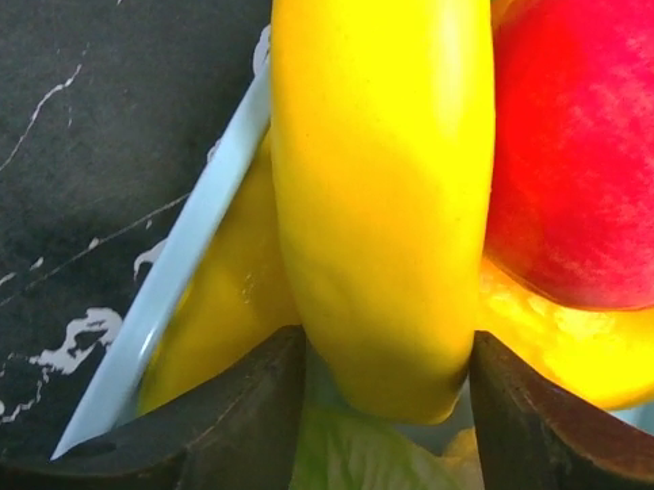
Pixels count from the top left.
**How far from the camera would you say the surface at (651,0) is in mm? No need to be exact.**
94

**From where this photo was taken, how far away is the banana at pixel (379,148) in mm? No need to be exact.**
85

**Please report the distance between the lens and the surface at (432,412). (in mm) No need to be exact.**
129

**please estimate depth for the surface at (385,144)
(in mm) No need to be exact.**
85

